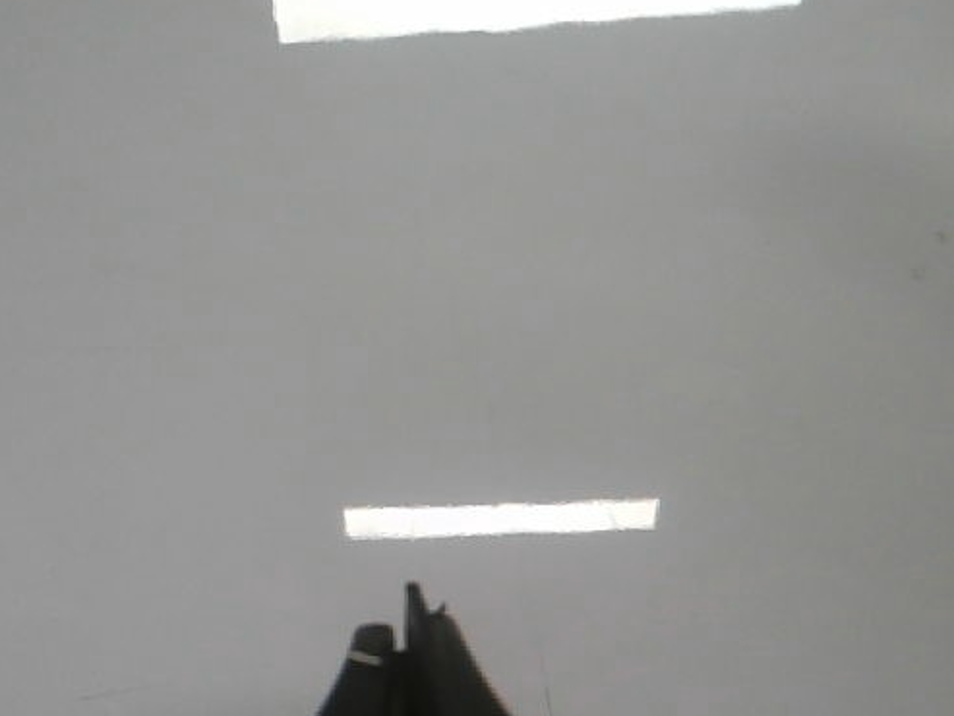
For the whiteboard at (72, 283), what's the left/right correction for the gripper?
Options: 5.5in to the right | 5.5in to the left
5.5in to the left
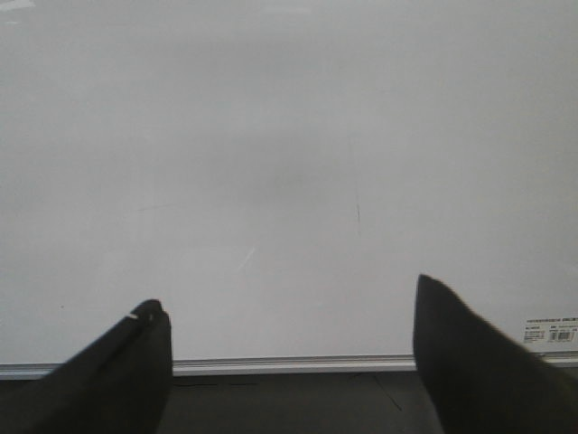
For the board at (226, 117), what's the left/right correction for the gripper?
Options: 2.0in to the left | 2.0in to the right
2.0in to the left
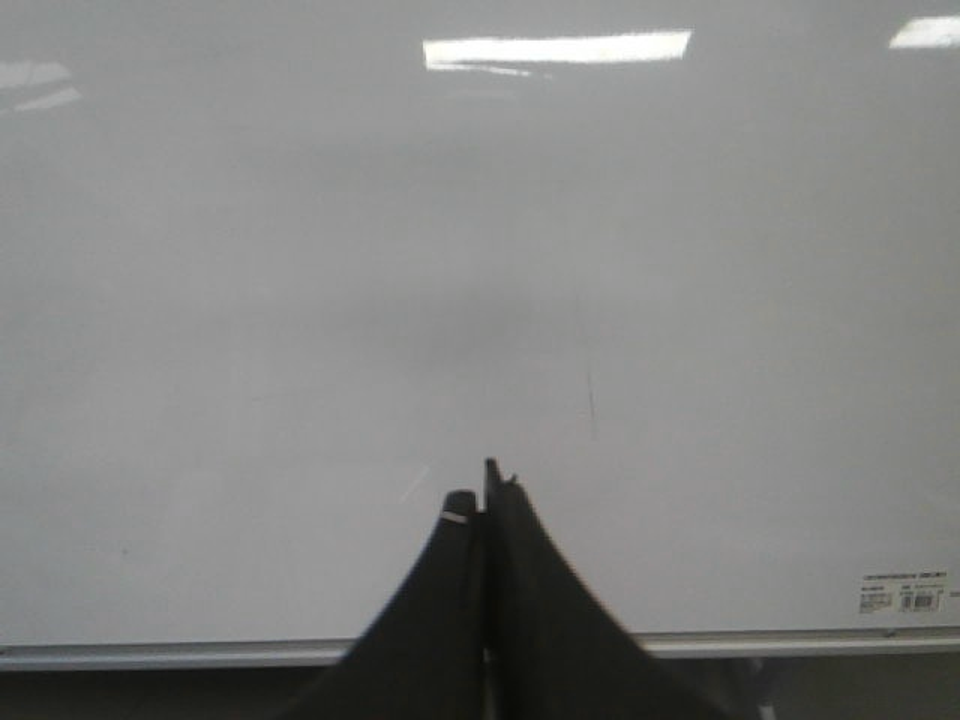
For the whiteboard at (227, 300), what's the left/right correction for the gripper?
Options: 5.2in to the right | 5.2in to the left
5.2in to the left
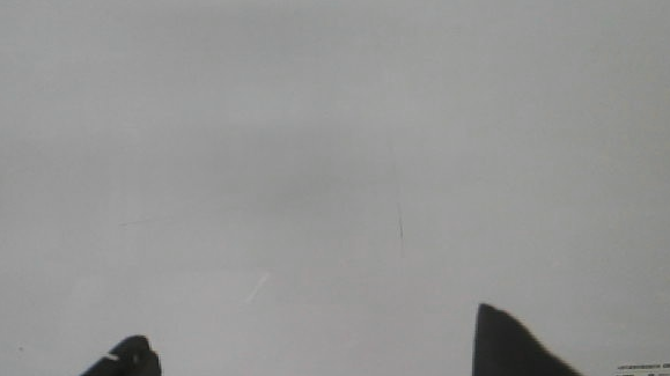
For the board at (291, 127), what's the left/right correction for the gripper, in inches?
0.6in to the left
